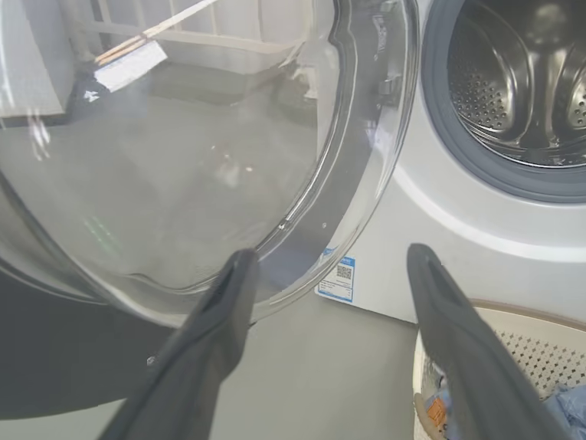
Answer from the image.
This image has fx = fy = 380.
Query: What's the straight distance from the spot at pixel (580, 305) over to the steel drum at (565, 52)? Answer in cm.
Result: 33.1 centimetres.
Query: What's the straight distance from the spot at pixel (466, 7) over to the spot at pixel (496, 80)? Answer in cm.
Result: 9.2 centimetres.
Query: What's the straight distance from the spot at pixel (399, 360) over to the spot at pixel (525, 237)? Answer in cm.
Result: 27.3 centimetres.
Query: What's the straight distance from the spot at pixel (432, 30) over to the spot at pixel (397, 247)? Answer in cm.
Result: 29.9 centimetres.
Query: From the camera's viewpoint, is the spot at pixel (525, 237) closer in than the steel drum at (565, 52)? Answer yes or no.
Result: No.
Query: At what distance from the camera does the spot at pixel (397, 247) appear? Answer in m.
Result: 0.549 metres.
